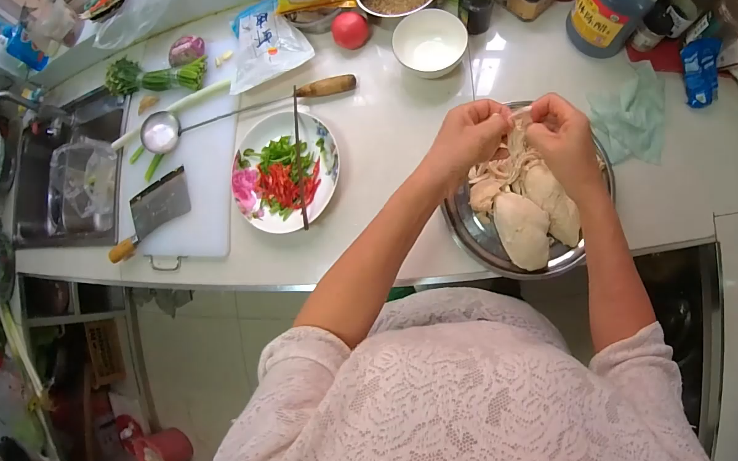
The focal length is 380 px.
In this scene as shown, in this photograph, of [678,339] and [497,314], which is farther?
[678,339]

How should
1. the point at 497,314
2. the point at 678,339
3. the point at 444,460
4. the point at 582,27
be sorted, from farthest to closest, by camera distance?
1. the point at 678,339
2. the point at 582,27
3. the point at 497,314
4. the point at 444,460

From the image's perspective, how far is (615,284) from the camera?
0.326 metres

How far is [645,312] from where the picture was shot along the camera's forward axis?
1.033 ft

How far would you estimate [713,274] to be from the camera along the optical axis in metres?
0.492

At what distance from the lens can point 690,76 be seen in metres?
0.462

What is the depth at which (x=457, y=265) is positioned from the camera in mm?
581

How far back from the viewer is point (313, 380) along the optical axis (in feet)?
0.997

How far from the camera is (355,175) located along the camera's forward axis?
626mm

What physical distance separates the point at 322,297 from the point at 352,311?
0.033 metres

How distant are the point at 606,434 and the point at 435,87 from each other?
571 mm

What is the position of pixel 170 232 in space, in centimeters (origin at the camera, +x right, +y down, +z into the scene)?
(-42.0, 1.2, 71.1)

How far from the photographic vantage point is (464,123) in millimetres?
374

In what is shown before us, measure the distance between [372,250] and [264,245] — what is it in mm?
340

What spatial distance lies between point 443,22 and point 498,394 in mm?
560

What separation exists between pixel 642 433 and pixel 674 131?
1.956 feet

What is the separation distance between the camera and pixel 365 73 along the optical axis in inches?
25.54

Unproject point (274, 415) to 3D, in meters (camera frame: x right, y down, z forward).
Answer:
(-0.077, 0.133, 0.249)

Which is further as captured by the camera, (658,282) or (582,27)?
(658,282)

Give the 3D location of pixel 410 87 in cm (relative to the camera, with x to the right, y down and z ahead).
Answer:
(6.4, -24.6, 62.1)

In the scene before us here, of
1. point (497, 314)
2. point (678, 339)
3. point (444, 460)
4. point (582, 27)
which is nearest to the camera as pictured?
point (444, 460)

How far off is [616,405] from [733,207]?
0.585 metres

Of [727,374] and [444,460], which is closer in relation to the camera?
[444,460]
